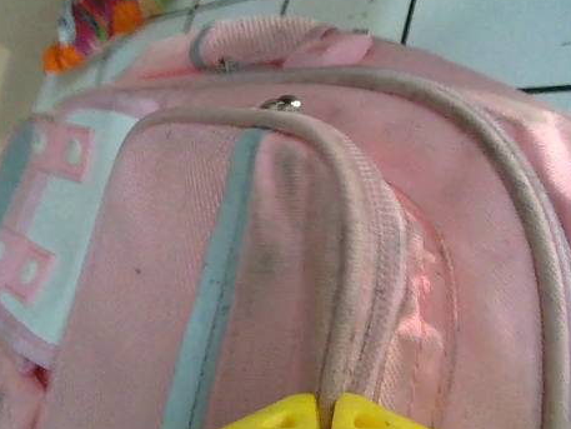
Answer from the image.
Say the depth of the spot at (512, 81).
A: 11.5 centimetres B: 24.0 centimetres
B
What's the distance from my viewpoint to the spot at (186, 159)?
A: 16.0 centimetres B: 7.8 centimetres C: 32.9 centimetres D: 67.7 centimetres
A
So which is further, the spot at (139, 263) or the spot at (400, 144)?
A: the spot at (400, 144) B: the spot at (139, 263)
B
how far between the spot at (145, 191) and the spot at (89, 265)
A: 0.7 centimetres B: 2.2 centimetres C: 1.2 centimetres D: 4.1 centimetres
D
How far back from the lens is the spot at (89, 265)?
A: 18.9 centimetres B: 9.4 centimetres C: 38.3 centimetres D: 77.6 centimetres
A
